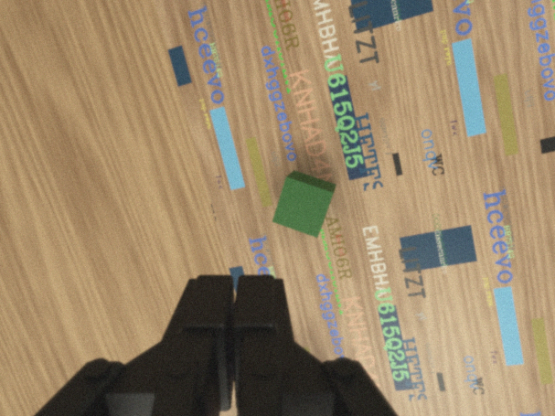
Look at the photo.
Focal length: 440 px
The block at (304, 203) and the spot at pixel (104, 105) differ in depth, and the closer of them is the block at (304, 203).
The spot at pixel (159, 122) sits 30 centimetres from the camera.
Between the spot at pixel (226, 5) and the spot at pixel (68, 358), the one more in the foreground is the spot at pixel (226, 5).
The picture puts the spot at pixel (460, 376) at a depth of 30 centimetres.
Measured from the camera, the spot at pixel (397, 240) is 29 centimetres away.
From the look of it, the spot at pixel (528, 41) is 25 centimetres from the camera.
